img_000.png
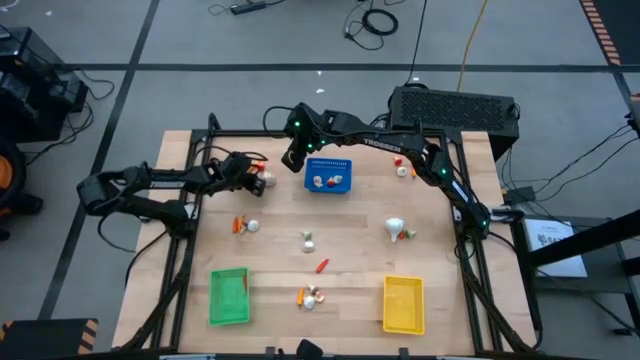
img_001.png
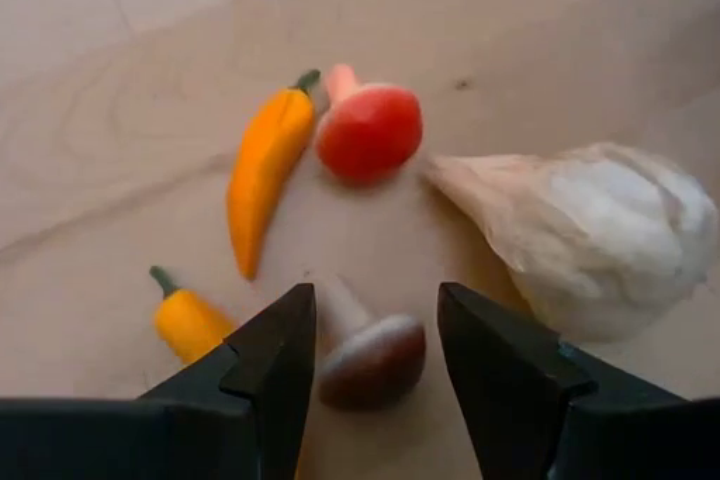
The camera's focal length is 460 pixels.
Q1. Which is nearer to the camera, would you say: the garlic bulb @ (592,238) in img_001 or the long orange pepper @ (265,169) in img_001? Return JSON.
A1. {"estimate": "garlic bulb"}

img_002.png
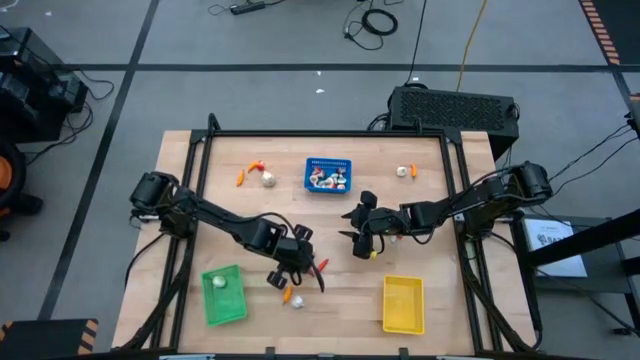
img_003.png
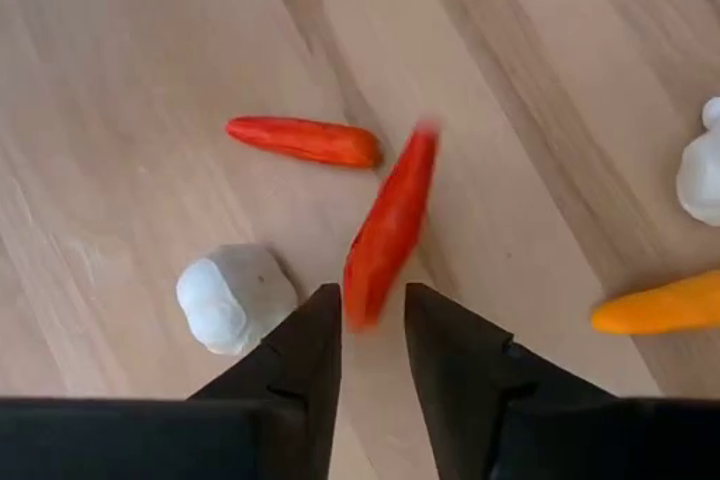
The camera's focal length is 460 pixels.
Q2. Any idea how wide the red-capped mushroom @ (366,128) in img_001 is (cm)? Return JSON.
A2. {"estimate_cm": 2.6}

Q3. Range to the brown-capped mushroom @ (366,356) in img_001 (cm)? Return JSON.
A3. {"estimate_cm": 10.6}

